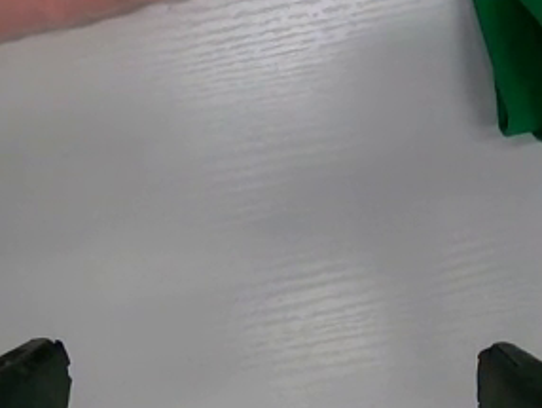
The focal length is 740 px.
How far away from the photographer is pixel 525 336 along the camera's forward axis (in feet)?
0.86

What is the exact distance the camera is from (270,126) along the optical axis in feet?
0.86

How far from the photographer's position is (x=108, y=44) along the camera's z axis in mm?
264

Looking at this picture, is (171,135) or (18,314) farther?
(18,314)

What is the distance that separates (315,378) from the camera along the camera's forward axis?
27.8 cm

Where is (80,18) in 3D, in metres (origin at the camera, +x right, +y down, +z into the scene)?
(-0.063, -0.061, 0.253)

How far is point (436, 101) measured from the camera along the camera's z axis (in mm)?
252

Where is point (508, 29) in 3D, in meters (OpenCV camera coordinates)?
(0.075, -0.054, 0.235)

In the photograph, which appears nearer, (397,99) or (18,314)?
(397,99)

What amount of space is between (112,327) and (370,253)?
0.10 m

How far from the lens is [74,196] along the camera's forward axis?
10.91 inches

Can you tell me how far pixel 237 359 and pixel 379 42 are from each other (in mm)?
127

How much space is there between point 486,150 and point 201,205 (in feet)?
0.33

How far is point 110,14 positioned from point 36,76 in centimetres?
3.5

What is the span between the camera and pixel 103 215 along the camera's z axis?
27.7cm

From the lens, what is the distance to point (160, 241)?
0.906 feet

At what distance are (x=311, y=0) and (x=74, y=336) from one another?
6.04 inches

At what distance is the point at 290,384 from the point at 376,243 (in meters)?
0.06

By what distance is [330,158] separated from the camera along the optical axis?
261 millimetres

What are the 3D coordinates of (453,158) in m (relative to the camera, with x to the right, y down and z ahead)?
(0.063, -0.015, 0.255)
